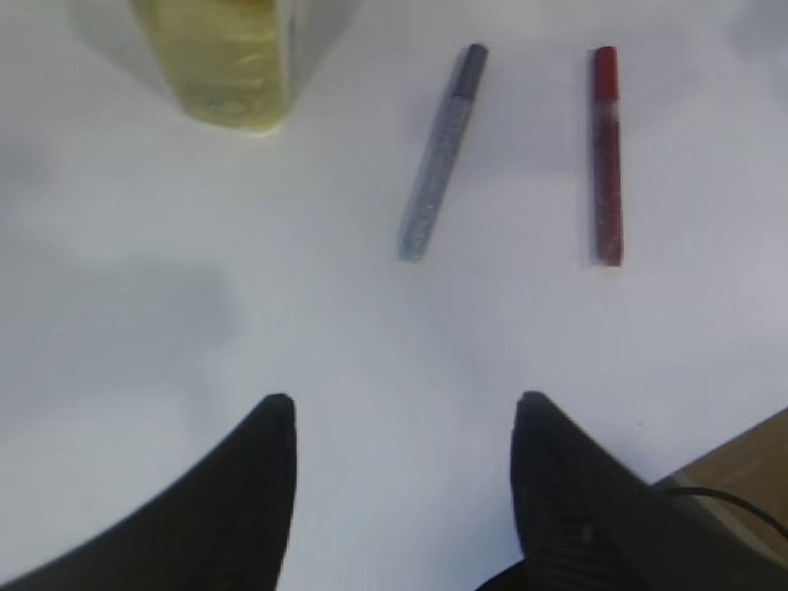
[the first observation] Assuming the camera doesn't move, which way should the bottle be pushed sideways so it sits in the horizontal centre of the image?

Right

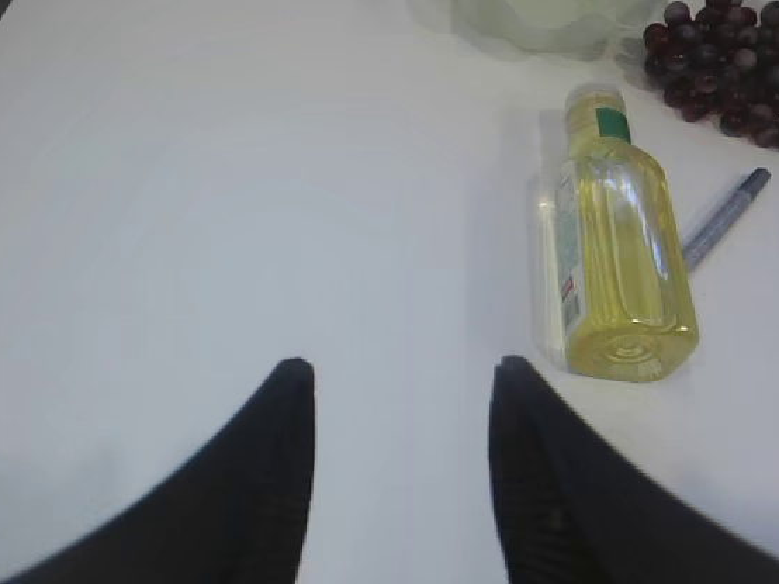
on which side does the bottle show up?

Right

